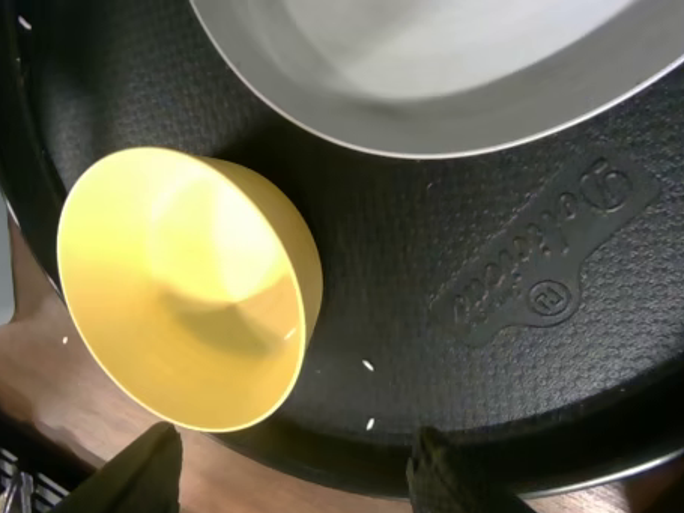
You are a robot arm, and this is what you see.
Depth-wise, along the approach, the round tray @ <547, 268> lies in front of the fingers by 87 millimeters.
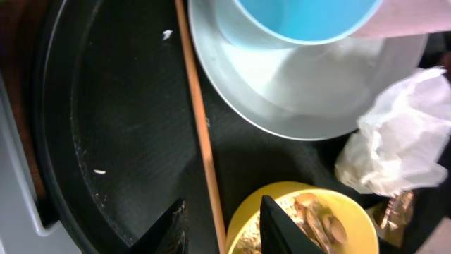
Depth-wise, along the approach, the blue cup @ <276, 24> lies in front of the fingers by 123 millimeters.
